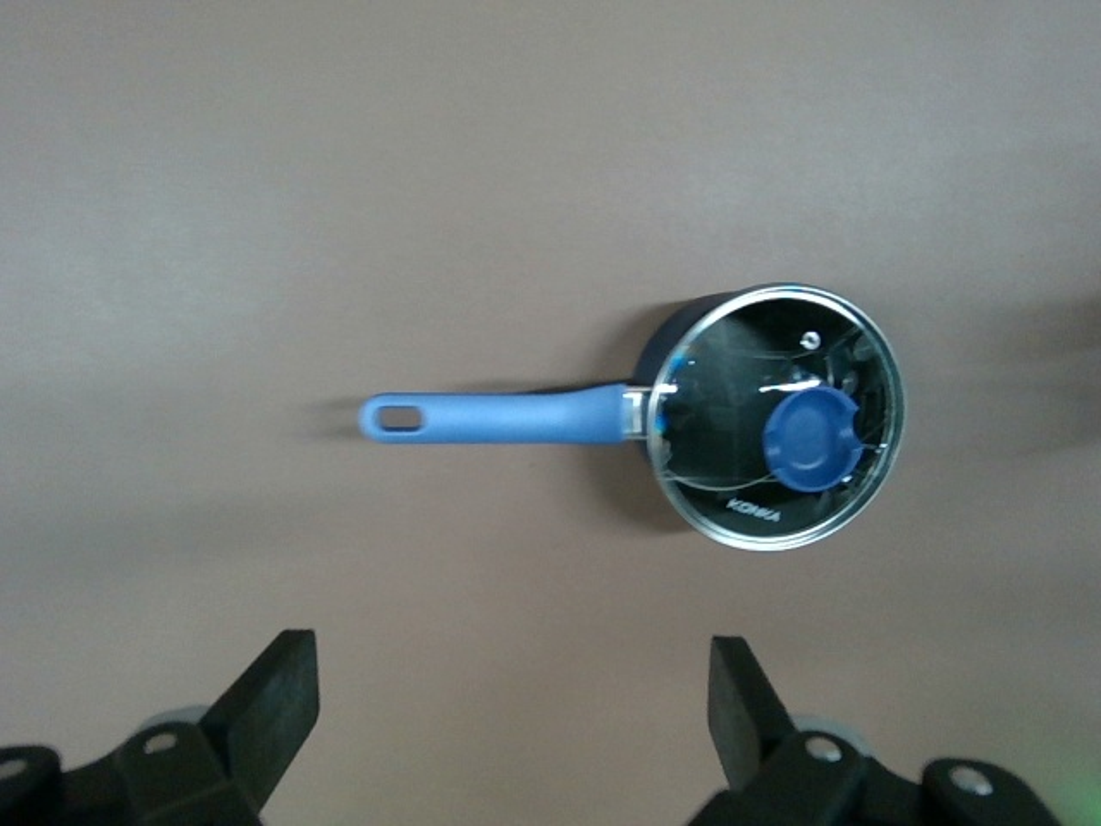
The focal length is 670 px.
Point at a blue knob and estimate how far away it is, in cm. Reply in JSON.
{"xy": [807, 434], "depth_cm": 38.2}
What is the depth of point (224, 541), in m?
0.48
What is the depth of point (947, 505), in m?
0.55
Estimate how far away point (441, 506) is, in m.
0.50
